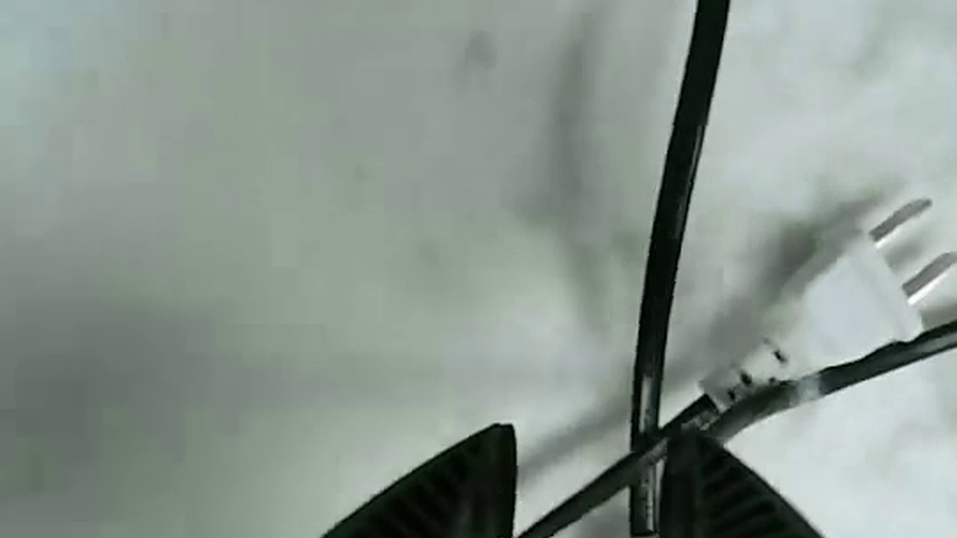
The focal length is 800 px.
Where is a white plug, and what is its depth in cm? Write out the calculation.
Pixel: (842, 307)
Endpoints: (808, 260), (845, 360)
Size in pixels = sqrt((845 - 808)^2 + (360 - 260)^2) = 107 px
True size ≈ 2.0 cm
Distance from the camera = focal length * true size / size in pixels = 800 * 2.0 / 107 = 15.0 cm
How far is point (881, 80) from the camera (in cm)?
14.8
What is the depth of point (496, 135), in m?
0.14
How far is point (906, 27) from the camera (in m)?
0.15
